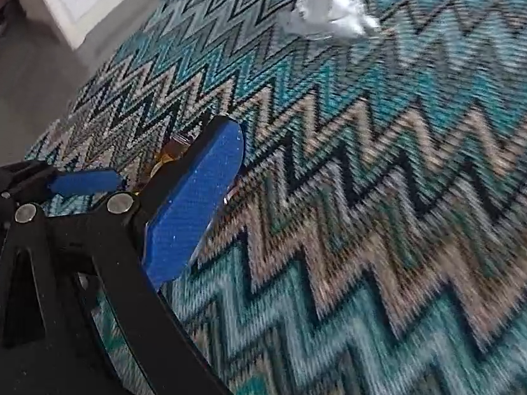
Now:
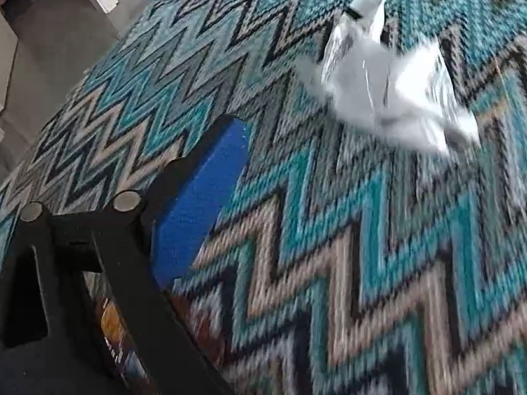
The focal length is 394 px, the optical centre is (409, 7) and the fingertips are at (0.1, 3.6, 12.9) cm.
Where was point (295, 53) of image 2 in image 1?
[273, 18]
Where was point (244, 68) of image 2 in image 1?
[239, 34]
